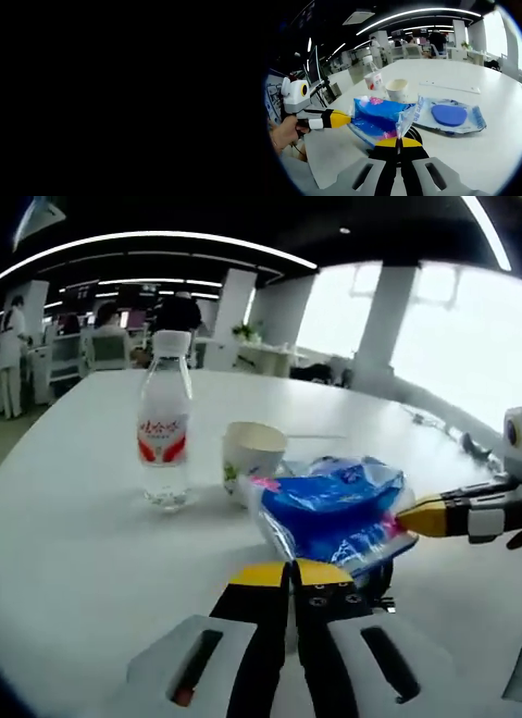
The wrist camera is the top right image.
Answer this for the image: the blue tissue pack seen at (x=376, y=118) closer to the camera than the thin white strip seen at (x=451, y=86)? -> yes
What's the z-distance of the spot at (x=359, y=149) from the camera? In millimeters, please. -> 181 mm
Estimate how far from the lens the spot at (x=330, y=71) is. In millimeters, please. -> 3962 mm
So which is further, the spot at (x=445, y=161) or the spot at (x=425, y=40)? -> the spot at (x=425, y=40)
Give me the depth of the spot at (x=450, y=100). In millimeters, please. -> 247 mm
